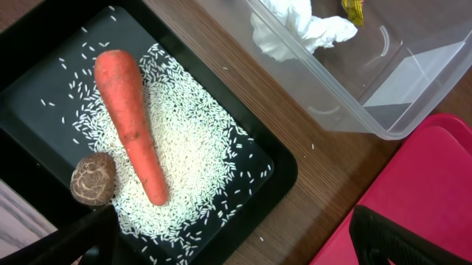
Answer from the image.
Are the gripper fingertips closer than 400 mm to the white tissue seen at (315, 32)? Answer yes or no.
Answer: Yes.
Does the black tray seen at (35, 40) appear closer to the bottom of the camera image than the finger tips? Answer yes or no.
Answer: No.
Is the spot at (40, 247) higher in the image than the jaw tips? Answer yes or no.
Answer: No.
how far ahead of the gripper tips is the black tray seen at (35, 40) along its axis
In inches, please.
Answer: Around 6.4 in.
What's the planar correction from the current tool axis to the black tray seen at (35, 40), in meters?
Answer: Left: 0.185 m / up: 0.054 m.
